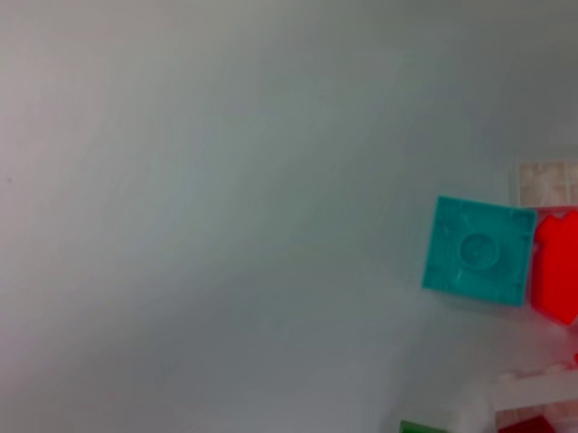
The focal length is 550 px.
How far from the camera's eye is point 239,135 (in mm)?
213

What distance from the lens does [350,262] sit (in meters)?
0.20

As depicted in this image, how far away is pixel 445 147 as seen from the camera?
198mm

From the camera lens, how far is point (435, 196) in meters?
0.20

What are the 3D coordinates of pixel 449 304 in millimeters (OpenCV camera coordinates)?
(53, 29, 189)

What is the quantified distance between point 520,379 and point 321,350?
0.07 metres

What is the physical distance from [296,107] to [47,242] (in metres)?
0.11

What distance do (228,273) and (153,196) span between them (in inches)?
1.73

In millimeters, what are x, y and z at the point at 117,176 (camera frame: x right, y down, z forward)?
(-71, -18, 220)

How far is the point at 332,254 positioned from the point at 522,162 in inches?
2.84

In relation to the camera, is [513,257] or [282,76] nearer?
[513,257]

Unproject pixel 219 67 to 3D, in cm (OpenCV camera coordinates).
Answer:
(-3.0, -6.1, 21.9)

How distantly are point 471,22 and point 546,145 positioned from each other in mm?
53

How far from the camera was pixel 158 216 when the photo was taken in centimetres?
21.4

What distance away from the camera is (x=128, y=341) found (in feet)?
0.68

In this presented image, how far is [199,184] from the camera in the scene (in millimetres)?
213

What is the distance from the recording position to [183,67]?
222mm

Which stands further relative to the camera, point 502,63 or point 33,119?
point 33,119

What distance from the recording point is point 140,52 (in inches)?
8.92

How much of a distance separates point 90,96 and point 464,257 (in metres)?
0.16
